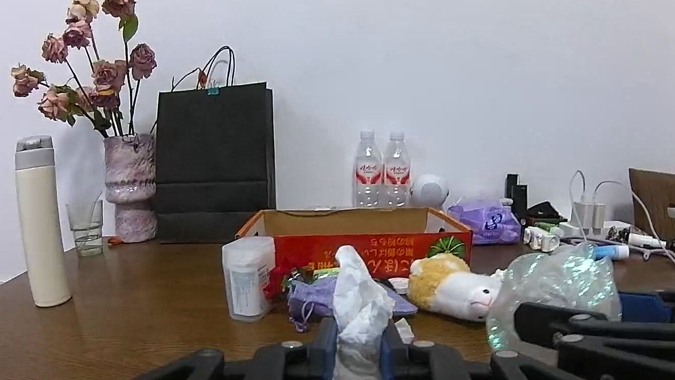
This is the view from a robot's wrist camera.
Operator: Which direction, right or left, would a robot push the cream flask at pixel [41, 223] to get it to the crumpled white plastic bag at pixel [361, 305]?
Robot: right
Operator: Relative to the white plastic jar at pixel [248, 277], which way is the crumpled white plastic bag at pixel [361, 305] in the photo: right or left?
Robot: right
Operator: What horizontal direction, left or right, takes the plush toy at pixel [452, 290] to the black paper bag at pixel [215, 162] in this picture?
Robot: left
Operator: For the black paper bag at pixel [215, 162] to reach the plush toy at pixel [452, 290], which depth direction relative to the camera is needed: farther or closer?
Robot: closer
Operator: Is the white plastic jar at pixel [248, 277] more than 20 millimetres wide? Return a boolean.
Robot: true
